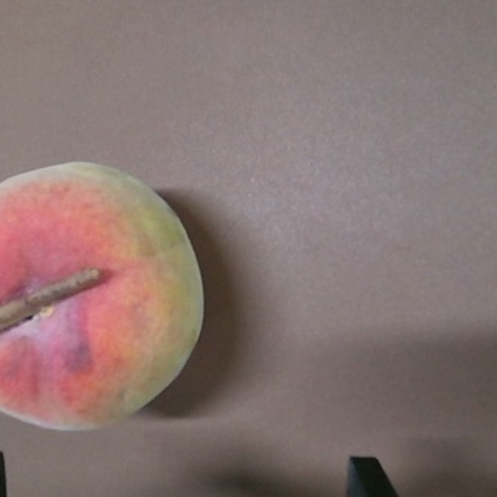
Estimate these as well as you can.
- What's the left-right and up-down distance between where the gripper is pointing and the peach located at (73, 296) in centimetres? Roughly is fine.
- left: 3cm, up: 5cm
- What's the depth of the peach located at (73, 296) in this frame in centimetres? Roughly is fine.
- 16cm
